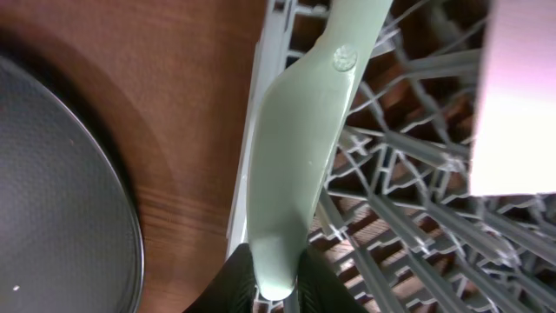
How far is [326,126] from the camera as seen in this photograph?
77 millimetres

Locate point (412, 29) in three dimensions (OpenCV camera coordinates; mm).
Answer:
(106, -98, 216)

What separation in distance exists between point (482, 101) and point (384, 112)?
0.113m

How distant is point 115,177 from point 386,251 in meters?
0.257

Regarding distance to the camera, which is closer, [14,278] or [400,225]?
[400,225]

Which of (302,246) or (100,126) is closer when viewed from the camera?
(302,246)

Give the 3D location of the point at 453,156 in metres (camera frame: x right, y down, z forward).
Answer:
(0.097, 0.001, 0.153)

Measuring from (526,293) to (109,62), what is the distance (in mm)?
422

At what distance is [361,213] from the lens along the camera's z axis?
0.260 metres

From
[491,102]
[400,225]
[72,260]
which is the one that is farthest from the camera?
[72,260]

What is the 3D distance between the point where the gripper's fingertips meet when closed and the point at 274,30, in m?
0.099

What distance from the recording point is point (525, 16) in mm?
125

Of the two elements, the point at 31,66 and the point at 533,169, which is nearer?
the point at 533,169

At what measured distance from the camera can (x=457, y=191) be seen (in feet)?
0.794

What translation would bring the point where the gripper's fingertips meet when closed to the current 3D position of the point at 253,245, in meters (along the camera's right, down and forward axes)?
(-0.007, -0.004, 0.002)

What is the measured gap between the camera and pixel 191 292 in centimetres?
27.7

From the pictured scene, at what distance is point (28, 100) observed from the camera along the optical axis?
0.749 ft

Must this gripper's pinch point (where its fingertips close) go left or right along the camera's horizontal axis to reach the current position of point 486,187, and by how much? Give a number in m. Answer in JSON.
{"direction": "right", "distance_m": 0.116}

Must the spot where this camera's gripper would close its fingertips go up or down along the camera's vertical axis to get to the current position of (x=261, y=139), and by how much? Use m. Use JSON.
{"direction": "up", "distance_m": 0.039}

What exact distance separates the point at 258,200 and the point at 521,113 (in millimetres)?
125

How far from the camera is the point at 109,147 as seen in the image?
0.795 ft

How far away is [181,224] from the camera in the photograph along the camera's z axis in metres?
0.260

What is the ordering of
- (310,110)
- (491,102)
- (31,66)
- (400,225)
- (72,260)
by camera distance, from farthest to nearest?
(72,260) > (31,66) > (400,225) > (491,102) > (310,110)

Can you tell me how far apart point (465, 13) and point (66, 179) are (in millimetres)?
355

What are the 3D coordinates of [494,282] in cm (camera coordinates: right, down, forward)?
(20.1, 11.6, 25.6)

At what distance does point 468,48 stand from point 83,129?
0.314 m

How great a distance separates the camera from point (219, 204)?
0.843 ft
